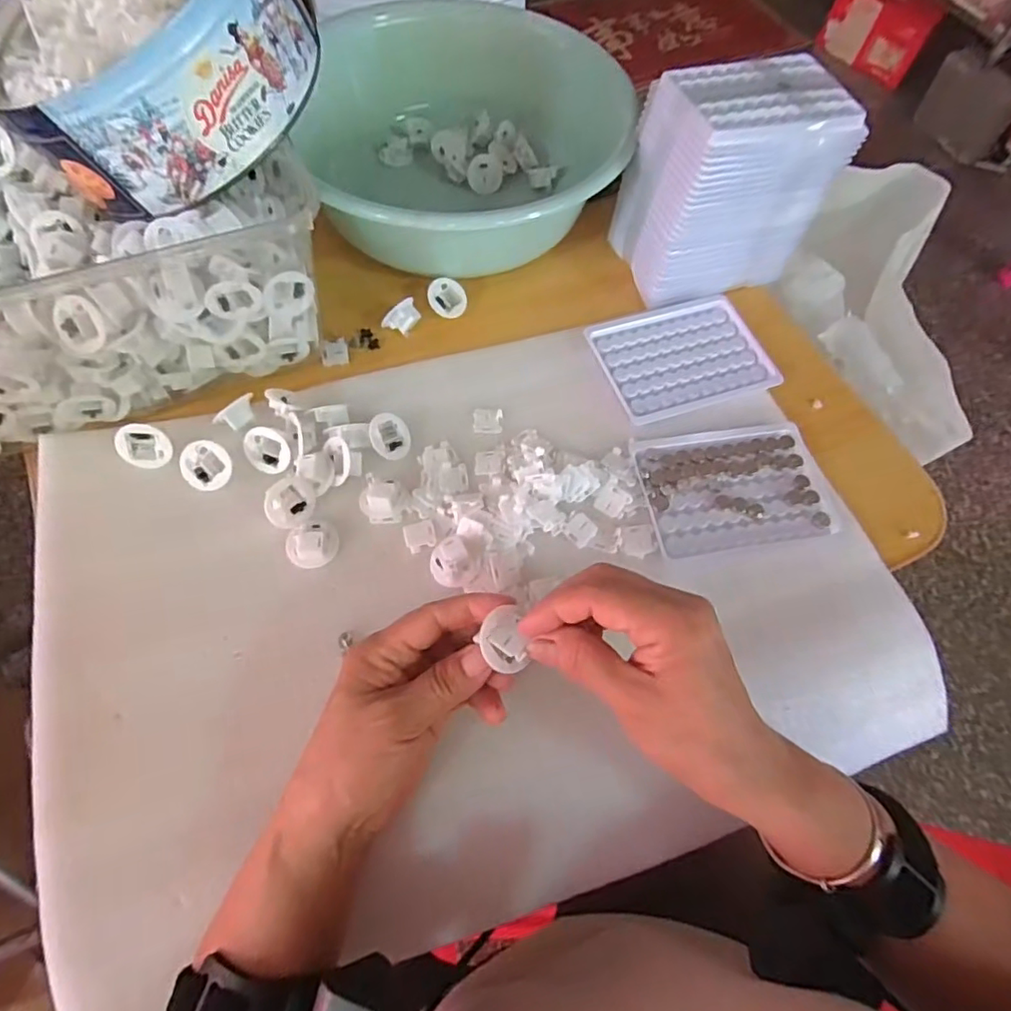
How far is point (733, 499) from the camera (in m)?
0.399
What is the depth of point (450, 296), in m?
0.471
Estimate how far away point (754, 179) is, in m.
0.413
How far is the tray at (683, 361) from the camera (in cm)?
45.7
